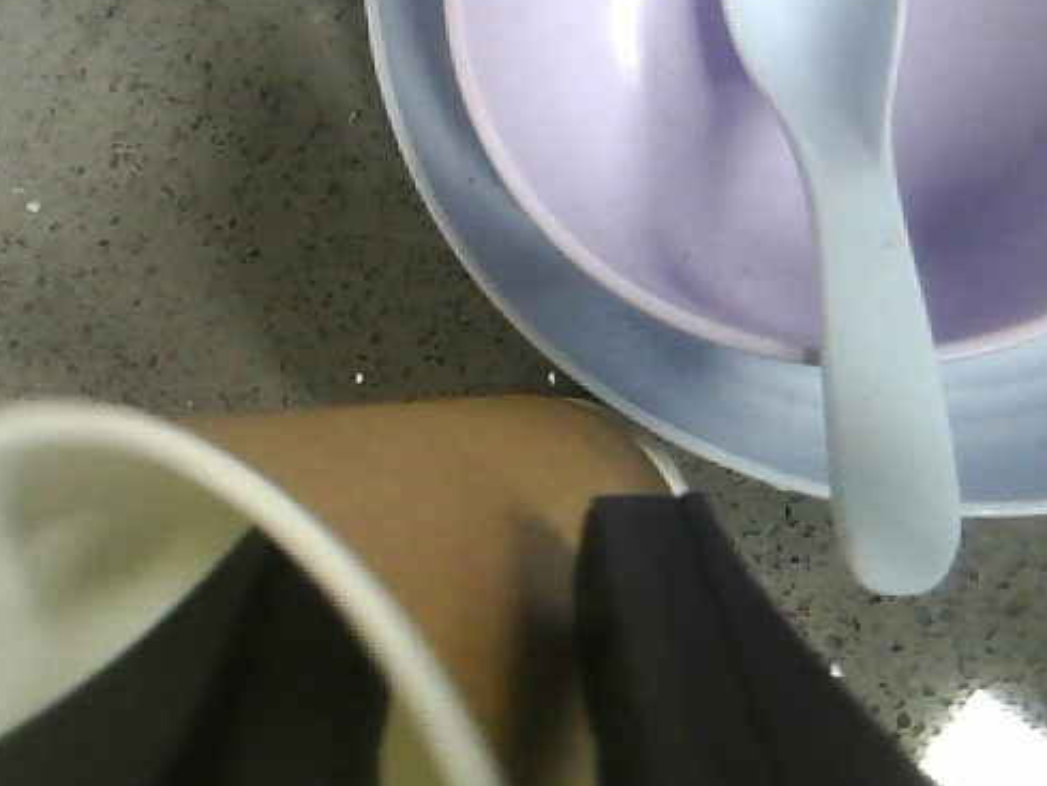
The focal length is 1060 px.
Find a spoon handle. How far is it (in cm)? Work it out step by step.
Location: (896, 489)
Opposite edges: (867, 160), (903, 594)
Apparent span = √((903 - 867)² + (594 - 160)²) = 435 px
Actual span ≈ 6.8 cm
Depth = focal length × actual span / apparent span = 1060 × 6.8 / 435 = 16.6 cm
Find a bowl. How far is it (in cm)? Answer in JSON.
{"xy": [624, 125], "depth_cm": 21.9}
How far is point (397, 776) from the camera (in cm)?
13.6
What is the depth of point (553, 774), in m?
0.094
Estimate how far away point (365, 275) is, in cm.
24.6
